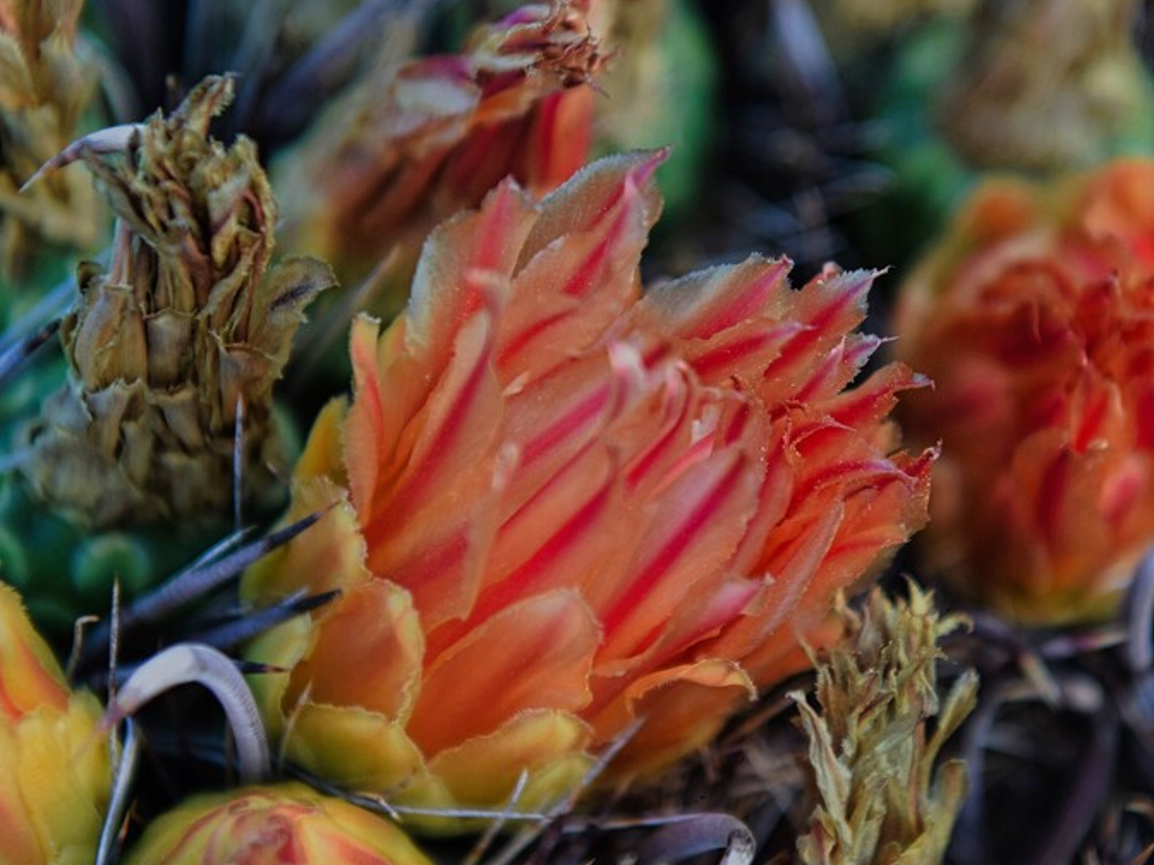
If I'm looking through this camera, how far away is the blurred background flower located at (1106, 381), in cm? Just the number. 20.3
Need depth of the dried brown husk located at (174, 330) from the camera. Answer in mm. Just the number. 181
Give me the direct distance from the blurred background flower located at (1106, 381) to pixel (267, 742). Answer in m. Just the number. 0.067
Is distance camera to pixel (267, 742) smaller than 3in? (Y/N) N
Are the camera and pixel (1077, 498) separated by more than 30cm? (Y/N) N
